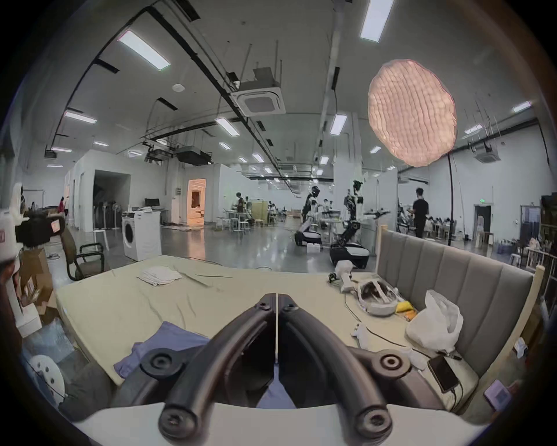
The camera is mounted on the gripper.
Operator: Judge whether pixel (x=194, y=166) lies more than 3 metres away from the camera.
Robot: Yes.
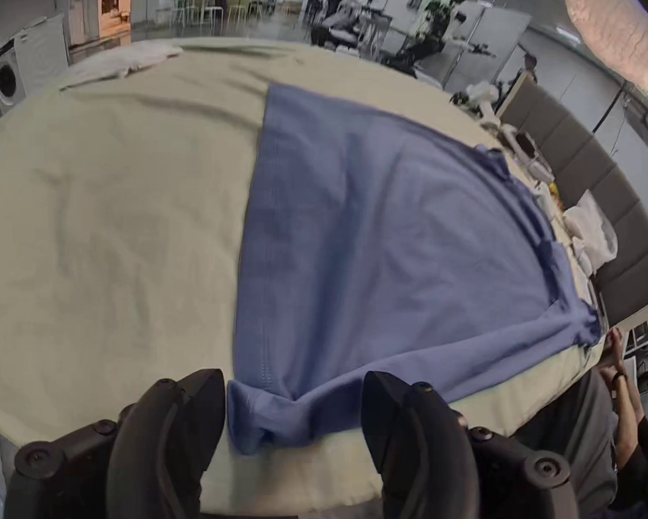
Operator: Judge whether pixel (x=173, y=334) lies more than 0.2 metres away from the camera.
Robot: No.
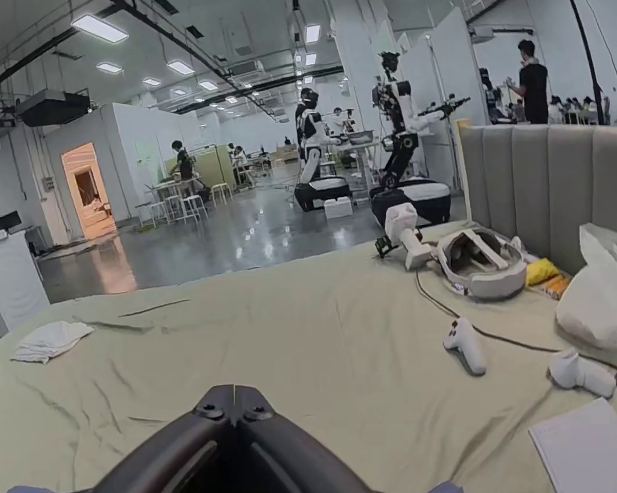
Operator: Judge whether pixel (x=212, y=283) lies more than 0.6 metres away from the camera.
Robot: Yes.
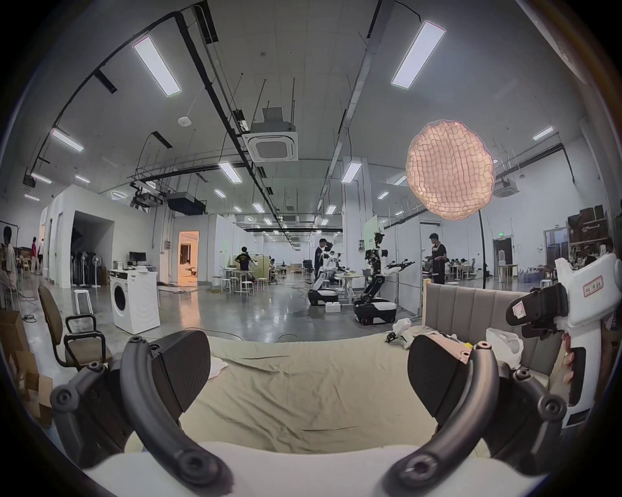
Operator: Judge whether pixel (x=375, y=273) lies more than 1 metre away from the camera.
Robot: Yes.
